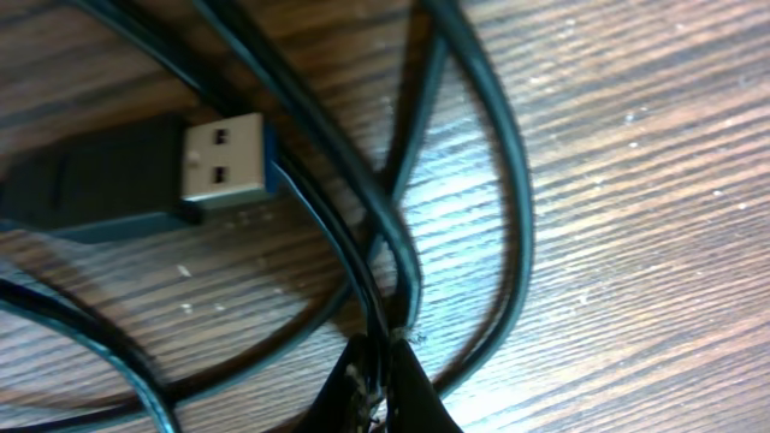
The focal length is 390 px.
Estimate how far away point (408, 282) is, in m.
0.089
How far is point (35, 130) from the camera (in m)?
0.062
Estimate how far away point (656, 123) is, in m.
0.078
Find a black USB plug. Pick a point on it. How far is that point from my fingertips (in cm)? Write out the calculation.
Where the fingertips would meet: at (382, 355), depth ~ 9.5 cm
Black USB plug: at (126, 182), depth ~ 5.6 cm
Ahead = object depth - fingertip depth = 5.6 - 9.5 = -3.9 cm
Right of the fingertips ~ -3.7 cm
Down from the fingertips ~ -3.9 cm
Distance = sqrt(ahead**2 + right**2 + down**2) = sqrt((-3.9)**2 + (-3.7)**2 + (-3.9)**2) = 6.6 cm
